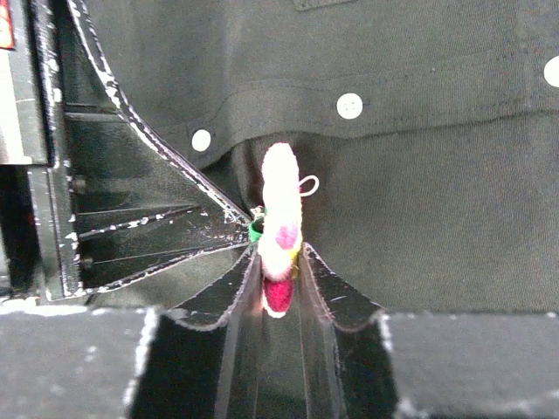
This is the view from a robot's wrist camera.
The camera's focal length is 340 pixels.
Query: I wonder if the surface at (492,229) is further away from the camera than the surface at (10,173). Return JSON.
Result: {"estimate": true}
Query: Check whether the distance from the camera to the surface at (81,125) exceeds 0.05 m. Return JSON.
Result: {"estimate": true}
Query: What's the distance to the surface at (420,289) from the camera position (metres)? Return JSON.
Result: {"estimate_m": 0.158}
